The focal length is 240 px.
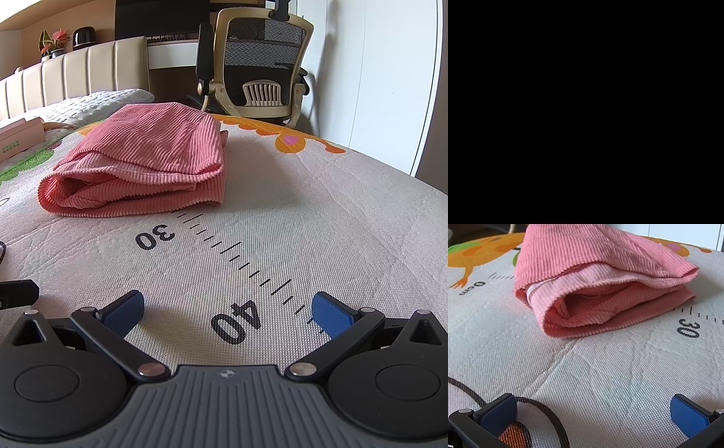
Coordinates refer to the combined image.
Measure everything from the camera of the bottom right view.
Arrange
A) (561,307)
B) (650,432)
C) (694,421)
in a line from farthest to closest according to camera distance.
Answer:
(561,307)
(650,432)
(694,421)

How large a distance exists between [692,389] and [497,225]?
119.7 centimetres

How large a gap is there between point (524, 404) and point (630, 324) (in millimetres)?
121

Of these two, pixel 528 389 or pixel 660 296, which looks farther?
pixel 660 296

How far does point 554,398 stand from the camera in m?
0.15

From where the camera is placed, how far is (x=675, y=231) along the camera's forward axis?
82.6 cm

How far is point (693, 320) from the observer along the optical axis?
22.9 cm

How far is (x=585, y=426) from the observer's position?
0.448ft

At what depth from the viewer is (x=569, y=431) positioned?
0.13 meters

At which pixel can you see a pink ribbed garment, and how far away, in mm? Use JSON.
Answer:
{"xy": [592, 282], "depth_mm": 197}

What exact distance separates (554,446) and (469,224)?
5.415 ft

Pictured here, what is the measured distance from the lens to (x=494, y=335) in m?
0.21

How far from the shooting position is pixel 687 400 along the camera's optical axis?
4.92 inches

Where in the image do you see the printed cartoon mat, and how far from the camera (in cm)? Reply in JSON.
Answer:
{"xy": [608, 378], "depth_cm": 16.8}

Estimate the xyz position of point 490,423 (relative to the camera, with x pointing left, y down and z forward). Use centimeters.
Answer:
(4.6, 4.2, 10.4)

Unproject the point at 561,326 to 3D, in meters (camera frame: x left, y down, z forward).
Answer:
(0.021, -0.008, 0.201)

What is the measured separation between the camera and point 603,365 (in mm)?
179

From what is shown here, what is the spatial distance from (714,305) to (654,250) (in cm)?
10.1

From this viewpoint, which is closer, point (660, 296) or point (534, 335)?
point (534, 335)
